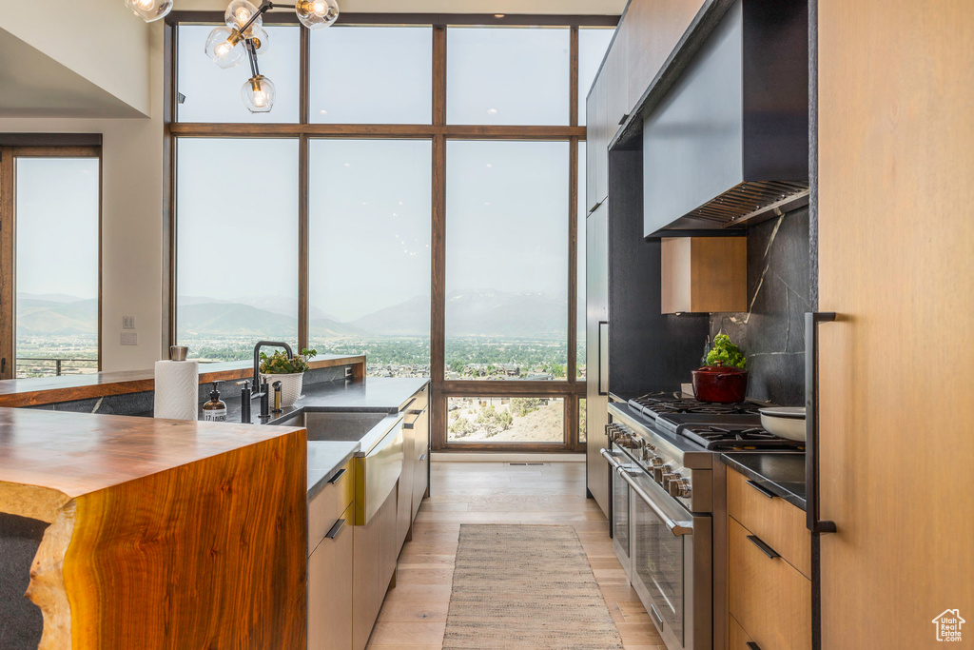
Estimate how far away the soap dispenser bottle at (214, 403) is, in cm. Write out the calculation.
Edges: (216, 381), (214, 421)
Real span ≈ 12.4 cm
Span in the image = √((216 − 214)² + (421 − 381)²) = 40 px
Focal length ≈ 510 px
Distance = focal length × real span ÷ span in the image = 510 × 12.4 ÷ 40 = 158.1 cm
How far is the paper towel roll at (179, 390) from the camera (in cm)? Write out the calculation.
Edges: (175, 360), (175, 419)
Real span ≈ 16.1 cm
Span in the image = 419 − 360 = 59 px
Distance = focal length × real span ÷ span in the image = 510 × 16.1 ÷ 59 = 139.2 cm
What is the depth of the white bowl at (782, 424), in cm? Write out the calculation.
Edges: (760, 423), (806, 423)
Real span ≈ 12.8 cm
Span in the image = 806 − 760 = 46 px
Distance = focal length × real span ÷ span in the image = 510 × 12.8 ÷ 46 = 141.9 cm
